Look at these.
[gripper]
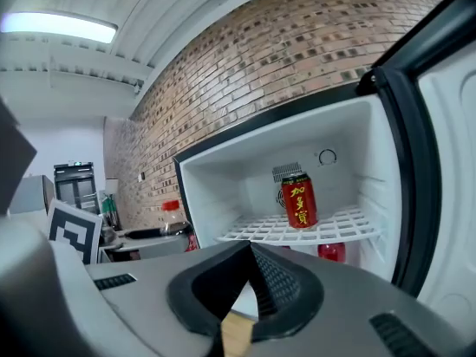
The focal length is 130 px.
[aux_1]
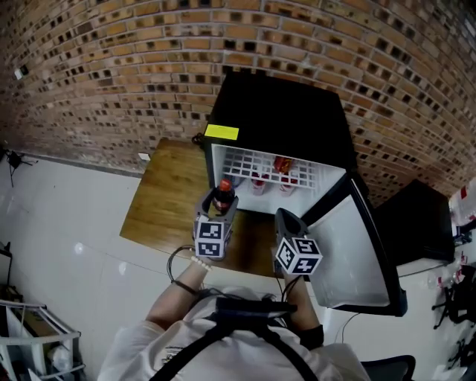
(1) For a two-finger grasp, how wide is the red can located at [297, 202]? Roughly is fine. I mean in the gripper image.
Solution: 6cm
